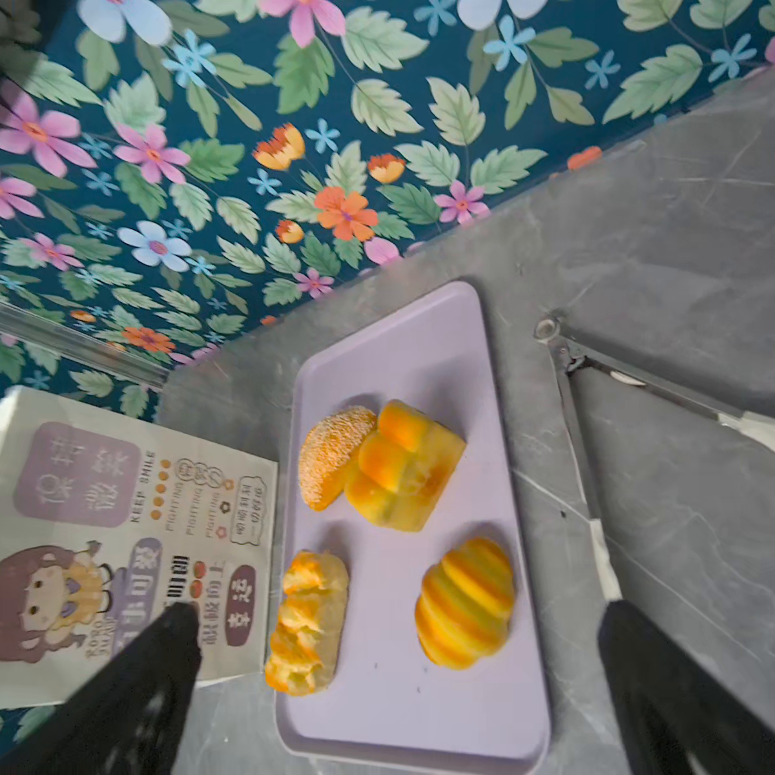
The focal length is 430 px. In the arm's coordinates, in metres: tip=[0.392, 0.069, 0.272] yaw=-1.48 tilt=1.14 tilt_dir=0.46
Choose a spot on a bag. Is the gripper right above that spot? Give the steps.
Bag: at (116, 520)
Spot straight below the gripper: (648, 638)
Gap right in the image: about -0.358 m
Gap up in the image: about 0.089 m
Image right, in the arm's axes = (cos(yaw), sin(yaw)) = (cos(-1.48), sin(-1.48)) = (0.091, -0.996)
Image up, in the arm's axes = (-sin(yaw), cos(yaw)) = (0.996, 0.091)
Move = gap right * image right + gap up * image up = -0.358 * (0.091, -0.996) + 0.089 * (0.996, 0.091) = (0.056, 0.365) m
Goal = tip + move = (0.392, 0.069) + (0.056, 0.365) = (0.448, 0.434) m
Distance to move = sqrt(0.056^2 + 0.365^2) = 0.369 m
Lined up (within 0.02 m)? 0.369 >= 0.02, so no
